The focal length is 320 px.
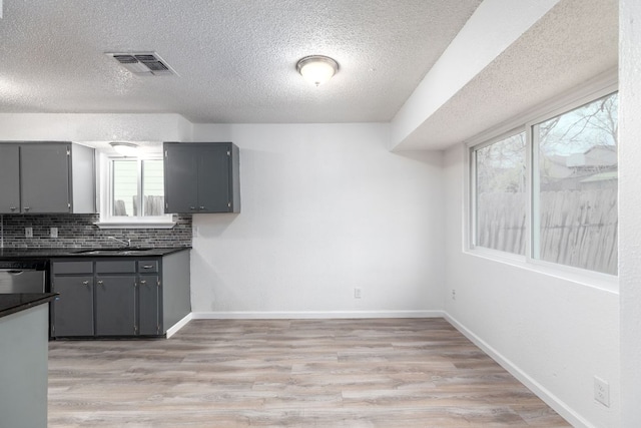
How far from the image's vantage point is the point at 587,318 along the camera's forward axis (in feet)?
6.17

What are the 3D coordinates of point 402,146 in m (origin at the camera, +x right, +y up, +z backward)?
(0.96, 0.79, -3.81)

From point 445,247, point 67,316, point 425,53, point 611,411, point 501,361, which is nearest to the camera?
point 611,411

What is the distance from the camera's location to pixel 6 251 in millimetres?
3676

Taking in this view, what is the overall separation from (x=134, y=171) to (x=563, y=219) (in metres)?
4.46

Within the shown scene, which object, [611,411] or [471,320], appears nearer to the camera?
[611,411]

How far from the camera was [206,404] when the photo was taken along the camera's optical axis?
223 cm

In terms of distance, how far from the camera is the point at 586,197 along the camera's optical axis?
2.05m

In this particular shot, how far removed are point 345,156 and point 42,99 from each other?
10.5 ft

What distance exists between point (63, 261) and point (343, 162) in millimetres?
3210

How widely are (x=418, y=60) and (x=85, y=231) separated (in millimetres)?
4147

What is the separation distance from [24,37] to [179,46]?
95 cm

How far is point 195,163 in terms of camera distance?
3.65 m

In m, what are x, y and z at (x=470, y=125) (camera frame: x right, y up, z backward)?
(1.35, 0.79, -2.91)

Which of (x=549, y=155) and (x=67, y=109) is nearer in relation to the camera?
(x=549, y=155)

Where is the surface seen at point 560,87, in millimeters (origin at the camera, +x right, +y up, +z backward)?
(1510, 795, -2035)

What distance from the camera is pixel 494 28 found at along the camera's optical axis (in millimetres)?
1633

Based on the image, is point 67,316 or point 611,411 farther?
point 67,316

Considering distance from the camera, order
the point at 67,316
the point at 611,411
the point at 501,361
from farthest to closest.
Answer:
the point at 67,316
the point at 501,361
the point at 611,411

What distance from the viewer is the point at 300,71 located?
248 cm

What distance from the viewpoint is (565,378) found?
205 centimetres

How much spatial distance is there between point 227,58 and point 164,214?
88.0 inches

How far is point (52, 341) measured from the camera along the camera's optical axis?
3.33 metres
